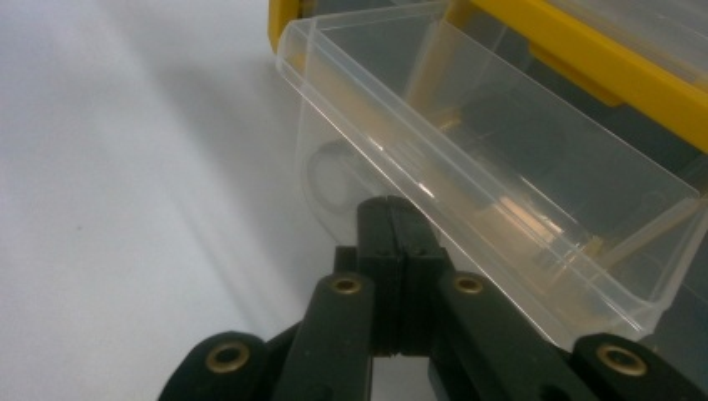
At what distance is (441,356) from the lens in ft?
0.233

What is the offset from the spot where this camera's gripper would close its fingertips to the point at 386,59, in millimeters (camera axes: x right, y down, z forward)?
(5, -66, 33)

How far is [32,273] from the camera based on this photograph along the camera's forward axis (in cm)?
14.9

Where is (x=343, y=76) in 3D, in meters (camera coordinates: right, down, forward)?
(-0.002, -0.032, 0.092)

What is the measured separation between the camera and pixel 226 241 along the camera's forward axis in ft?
0.581

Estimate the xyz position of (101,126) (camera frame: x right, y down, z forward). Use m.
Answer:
(-0.144, -0.043, 0.205)

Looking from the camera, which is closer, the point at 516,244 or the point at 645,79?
the point at 516,244

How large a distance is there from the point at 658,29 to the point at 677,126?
0.104 ft

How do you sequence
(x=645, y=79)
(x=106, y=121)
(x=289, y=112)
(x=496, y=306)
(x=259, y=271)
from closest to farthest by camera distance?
(x=496, y=306) < (x=645, y=79) < (x=259, y=271) < (x=106, y=121) < (x=289, y=112)

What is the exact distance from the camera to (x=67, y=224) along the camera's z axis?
16.5 cm

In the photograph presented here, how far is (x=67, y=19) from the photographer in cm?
26.0

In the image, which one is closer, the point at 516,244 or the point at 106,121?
the point at 516,244

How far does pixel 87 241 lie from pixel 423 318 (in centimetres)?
15.9

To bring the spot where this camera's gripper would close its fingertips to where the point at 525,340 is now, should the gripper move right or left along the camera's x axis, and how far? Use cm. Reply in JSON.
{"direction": "right", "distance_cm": 1.8}

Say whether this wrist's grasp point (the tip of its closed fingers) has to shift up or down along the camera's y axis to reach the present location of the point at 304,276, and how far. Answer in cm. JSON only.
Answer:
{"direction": "down", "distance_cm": 2.8}

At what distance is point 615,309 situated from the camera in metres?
0.070

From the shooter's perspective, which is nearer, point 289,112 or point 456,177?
point 456,177

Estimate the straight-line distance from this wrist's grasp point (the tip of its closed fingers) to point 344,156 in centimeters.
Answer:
2.9

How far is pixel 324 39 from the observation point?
3.69 inches

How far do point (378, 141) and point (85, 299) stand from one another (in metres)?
0.138

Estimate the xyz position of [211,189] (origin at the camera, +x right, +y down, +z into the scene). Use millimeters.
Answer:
(-76, -7, 194)

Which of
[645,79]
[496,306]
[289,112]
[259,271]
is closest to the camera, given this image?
[496,306]

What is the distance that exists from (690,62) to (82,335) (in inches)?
9.08

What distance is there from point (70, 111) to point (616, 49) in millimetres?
266

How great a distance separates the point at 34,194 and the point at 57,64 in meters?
0.109

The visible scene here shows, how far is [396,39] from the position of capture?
146mm

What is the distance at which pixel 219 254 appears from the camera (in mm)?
172
